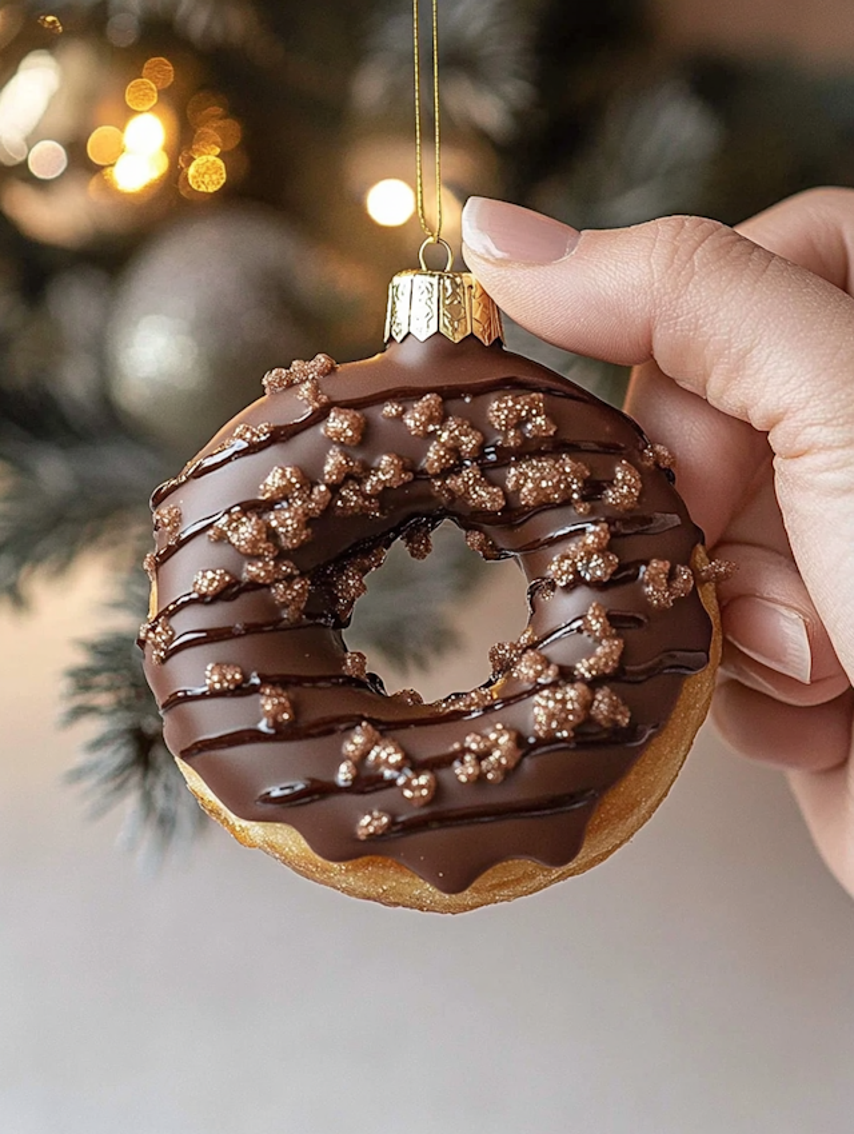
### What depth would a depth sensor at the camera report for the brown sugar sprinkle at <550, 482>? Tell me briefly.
Approximately 0.221m.

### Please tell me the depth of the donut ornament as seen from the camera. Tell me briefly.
Approximately 0.226m.

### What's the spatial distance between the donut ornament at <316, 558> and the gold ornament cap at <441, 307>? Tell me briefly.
It comes to 0.037m.

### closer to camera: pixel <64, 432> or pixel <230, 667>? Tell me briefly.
Pixel <230, 667> is in front.

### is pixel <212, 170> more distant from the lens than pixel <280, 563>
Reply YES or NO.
YES

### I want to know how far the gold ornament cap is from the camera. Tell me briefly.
Estimated at 0.226m.

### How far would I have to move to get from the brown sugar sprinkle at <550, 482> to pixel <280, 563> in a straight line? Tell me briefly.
Somewhere around 0.037m.

